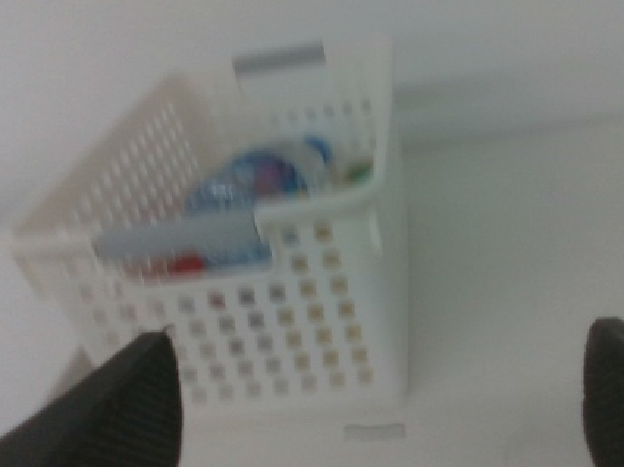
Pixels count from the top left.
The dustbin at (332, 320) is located 203 mm from the end effector's fingertips.
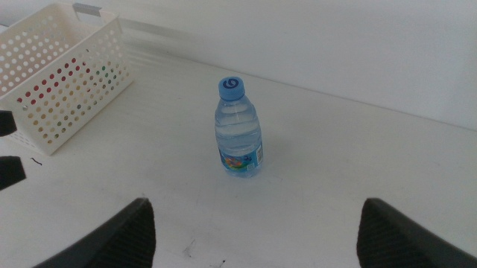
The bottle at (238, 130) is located 317 mm from the end effector's fingertips.
